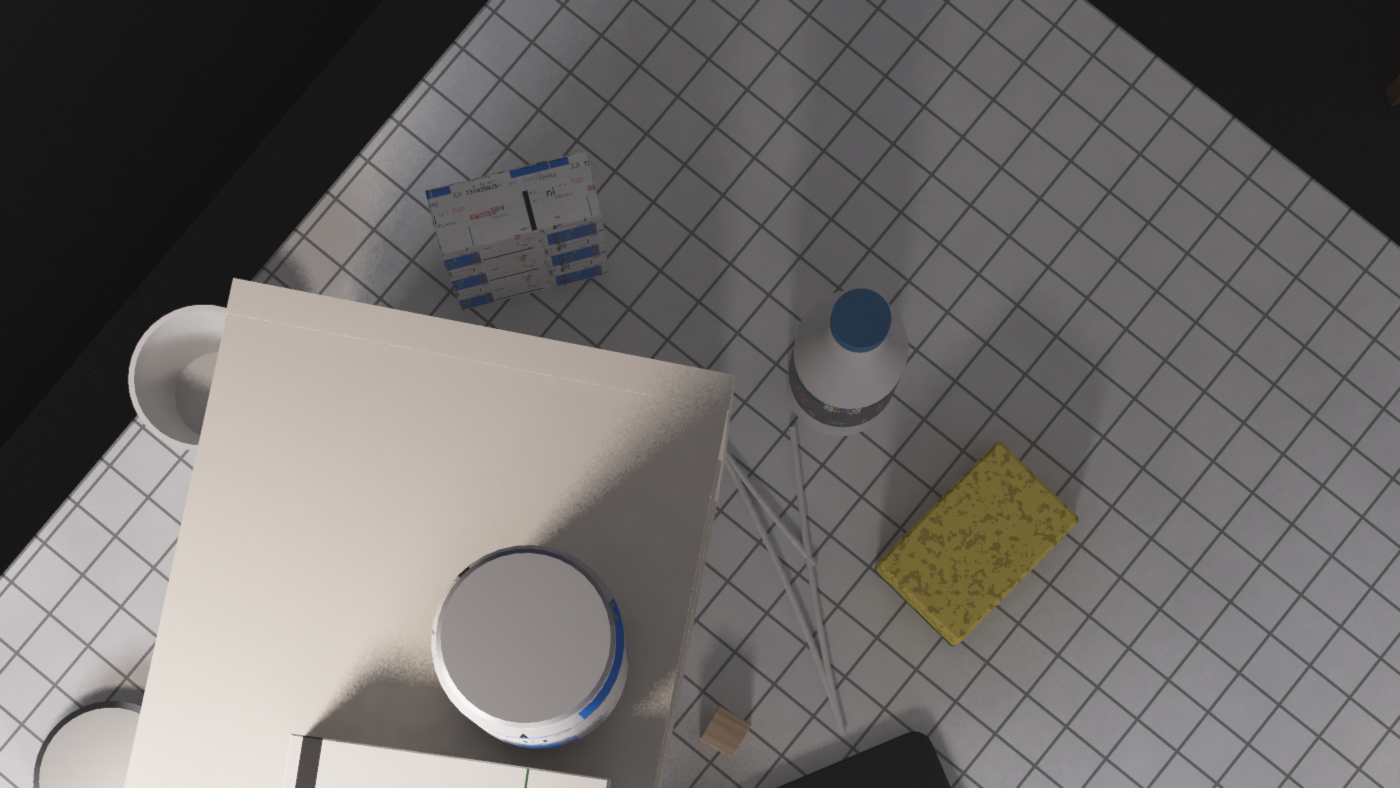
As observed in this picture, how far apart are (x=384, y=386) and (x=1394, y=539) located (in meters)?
0.665

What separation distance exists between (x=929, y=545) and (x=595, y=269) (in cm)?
24.3

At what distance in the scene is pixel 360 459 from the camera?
1.518m

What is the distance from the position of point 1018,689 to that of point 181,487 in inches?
19.02

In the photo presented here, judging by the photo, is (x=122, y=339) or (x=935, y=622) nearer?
(x=935, y=622)

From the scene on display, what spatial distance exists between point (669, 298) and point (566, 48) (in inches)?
6.18

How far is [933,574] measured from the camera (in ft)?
6.141

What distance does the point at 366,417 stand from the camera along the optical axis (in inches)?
59.85

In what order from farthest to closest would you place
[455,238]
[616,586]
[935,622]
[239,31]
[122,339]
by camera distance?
[122,339]
[239,31]
[935,622]
[455,238]
[616,586]

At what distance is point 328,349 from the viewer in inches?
60.01

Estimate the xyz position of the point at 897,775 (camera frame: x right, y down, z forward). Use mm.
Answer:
(109, 212, 1884)

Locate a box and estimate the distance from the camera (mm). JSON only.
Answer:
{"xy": [520, 230], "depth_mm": 1756}

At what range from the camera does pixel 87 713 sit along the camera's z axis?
1.859 m

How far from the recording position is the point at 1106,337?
192.7 centimetres

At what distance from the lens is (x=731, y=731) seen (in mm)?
1874

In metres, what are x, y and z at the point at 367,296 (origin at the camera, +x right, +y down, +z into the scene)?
(-0.189, -0.055, 1.928)

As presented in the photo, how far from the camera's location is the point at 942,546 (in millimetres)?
1874

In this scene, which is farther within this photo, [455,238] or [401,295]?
[401,295]
